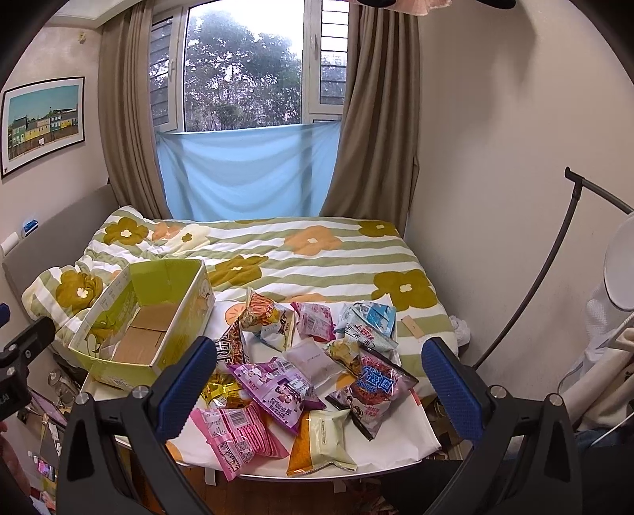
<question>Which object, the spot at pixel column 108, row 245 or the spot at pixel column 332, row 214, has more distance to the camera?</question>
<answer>The spot at pixel column 332, row 214</answer>
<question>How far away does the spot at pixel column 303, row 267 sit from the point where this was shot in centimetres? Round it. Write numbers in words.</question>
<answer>One hundred four centimetres</answer>
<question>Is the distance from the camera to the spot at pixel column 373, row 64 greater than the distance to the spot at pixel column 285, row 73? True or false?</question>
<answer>False</answer>
